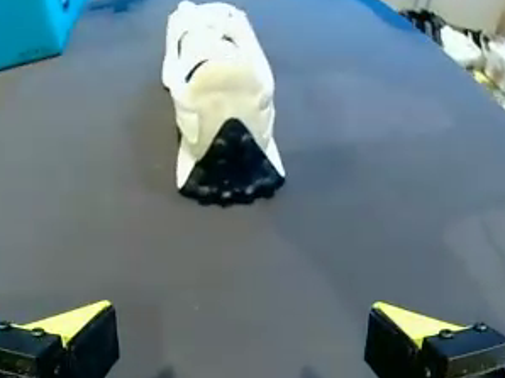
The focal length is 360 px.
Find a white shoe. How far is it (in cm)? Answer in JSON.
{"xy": [217, 72], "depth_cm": 23.4}
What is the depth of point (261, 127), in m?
0.268
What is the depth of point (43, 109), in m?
0.398
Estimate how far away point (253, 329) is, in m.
0.228
